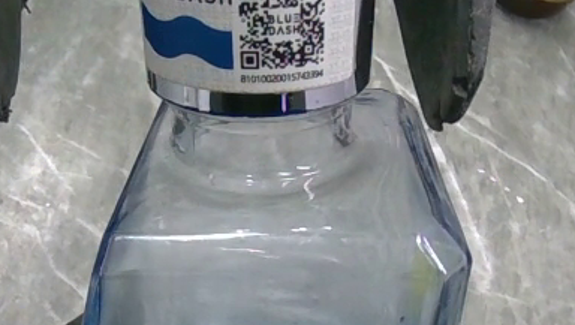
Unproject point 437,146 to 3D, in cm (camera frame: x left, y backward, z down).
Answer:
(-9.3, -40.6, -1.0)

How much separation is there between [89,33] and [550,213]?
30.1 cm

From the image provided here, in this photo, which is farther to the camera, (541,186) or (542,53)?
(542,53)

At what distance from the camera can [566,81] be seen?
448 mm

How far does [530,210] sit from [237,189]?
0.344m

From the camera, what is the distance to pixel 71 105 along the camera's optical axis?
1.232ft

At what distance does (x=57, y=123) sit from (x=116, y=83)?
4.2cm

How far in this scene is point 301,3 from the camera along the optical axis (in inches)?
3.33

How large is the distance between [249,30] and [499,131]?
0.364 metres

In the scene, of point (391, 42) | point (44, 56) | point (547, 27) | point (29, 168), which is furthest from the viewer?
point (547, 27)

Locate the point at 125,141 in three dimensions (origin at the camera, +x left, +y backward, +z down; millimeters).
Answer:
(92, -372, -11)

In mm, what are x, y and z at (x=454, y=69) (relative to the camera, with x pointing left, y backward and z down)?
(-26, -103, -14)

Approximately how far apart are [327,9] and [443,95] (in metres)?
0.029

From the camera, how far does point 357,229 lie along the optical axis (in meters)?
0.088

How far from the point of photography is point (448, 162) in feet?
1.320

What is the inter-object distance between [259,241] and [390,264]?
0.018 m

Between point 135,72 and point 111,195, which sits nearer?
point 111,195

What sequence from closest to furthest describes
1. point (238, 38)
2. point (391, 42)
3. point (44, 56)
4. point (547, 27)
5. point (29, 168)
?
point (238, 38) → point (29, 168) → point (44, 56) → point (391, 42) → point (547, 27)

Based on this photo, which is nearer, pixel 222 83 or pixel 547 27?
pixel 222 83

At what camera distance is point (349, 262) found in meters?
0.086

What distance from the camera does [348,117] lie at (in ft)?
0.319

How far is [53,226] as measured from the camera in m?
0.342

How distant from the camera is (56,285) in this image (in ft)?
1.078
